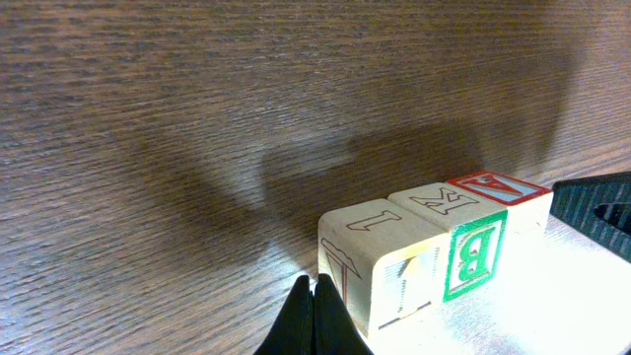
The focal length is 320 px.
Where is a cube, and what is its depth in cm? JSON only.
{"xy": [382, 247], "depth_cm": 9.1}
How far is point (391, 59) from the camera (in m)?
0.106
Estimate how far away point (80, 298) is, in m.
0.081
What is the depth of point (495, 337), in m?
0.212
